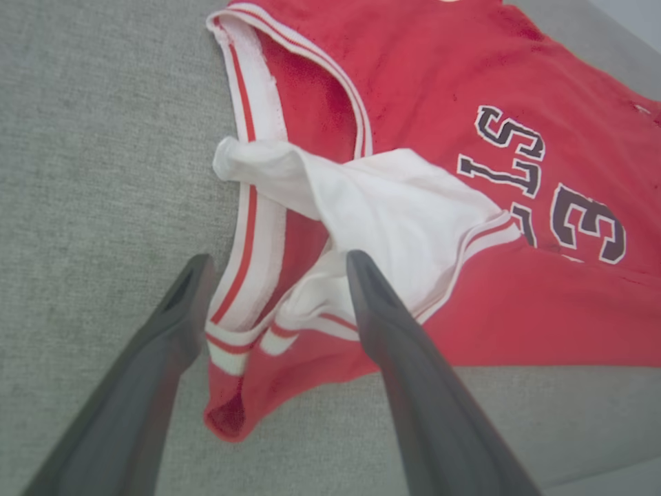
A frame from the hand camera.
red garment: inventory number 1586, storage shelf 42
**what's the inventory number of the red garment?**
the red garment's inventory number is 1586.

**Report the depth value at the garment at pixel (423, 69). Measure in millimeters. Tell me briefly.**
Estimated at 203 mm.

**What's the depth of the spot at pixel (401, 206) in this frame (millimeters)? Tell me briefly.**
Estimated at 153 mm.

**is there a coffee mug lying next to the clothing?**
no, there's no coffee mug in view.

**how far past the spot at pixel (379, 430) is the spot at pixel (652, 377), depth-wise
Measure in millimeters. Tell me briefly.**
by 112 mm

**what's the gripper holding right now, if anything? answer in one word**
nothing

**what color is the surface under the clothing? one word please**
gray

